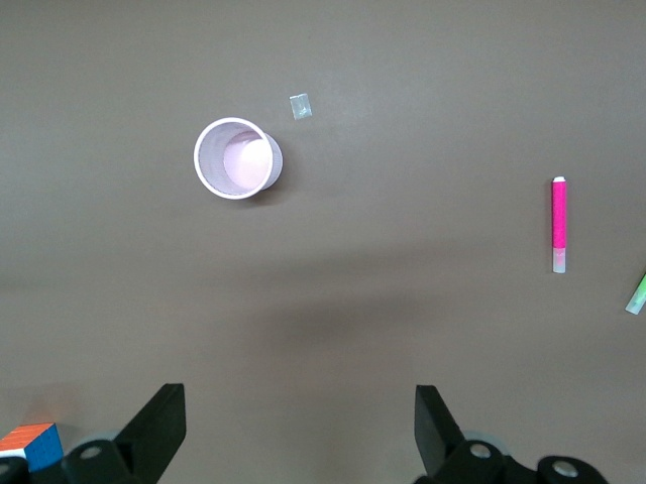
<question>Point column 71, row 448 — depth in cm?</question>
<answer>62.4</answer>
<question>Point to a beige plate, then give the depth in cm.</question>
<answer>Beige plate not found</answer>
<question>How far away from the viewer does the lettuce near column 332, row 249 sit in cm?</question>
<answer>Not in the image</answer>
<question>Locate a pink marker and estimate the distance from the camera (cm).</question>
<answer>column 558, row 224, 52.7 centimetres</answer>
